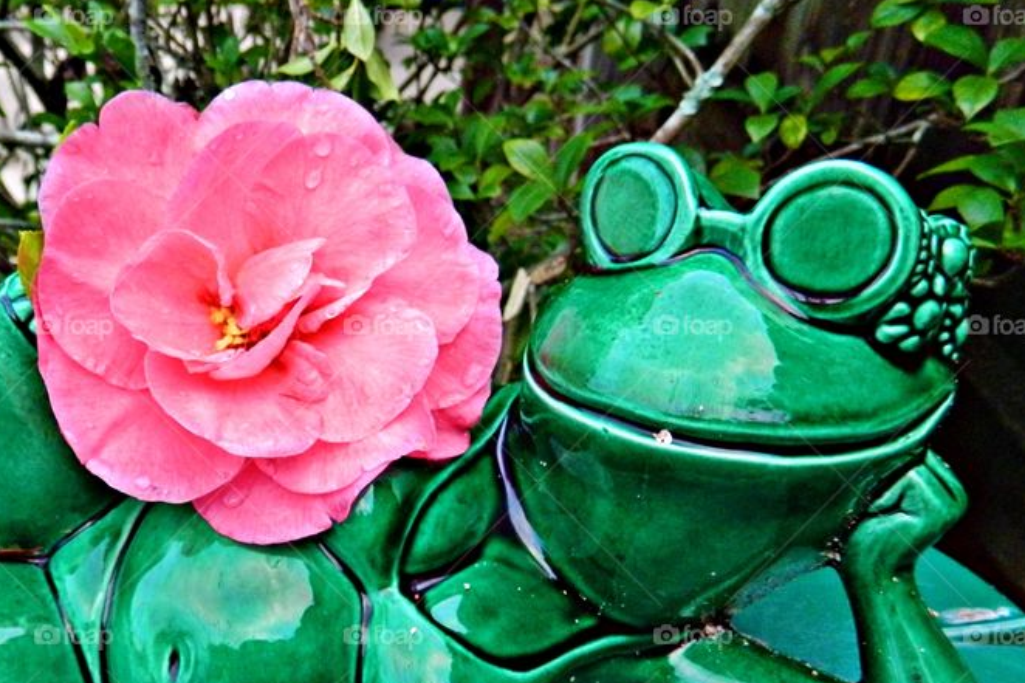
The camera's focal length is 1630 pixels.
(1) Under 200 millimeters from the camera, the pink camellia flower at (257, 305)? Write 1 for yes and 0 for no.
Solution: 0
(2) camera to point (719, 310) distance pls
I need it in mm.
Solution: 322
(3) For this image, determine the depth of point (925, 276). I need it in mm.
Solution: 317
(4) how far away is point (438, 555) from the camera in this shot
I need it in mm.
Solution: 353
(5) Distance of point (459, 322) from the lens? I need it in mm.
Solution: 341
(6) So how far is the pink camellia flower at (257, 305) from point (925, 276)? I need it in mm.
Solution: 131
